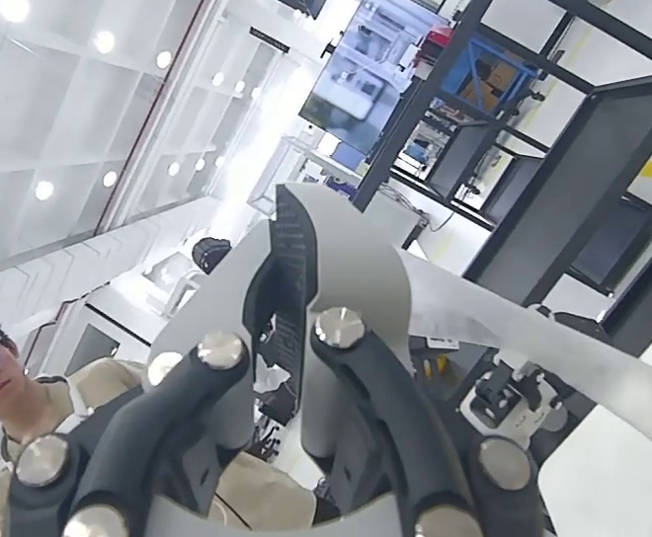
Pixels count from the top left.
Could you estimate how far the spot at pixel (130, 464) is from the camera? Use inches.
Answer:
2.7 inches
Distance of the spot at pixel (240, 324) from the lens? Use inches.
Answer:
3.8 inches
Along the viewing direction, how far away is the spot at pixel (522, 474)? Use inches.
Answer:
2.9 inches
